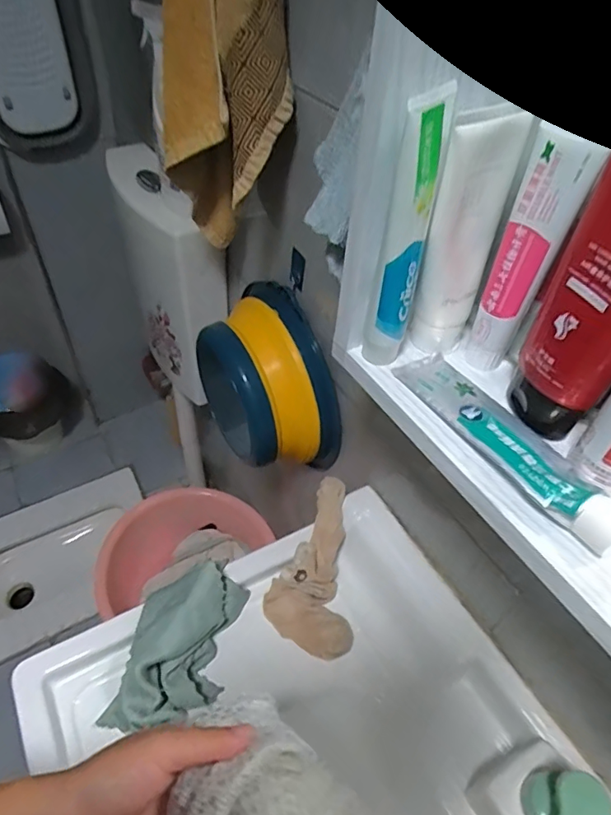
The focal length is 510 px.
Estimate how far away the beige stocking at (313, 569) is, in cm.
61.3
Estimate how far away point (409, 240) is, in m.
0.31
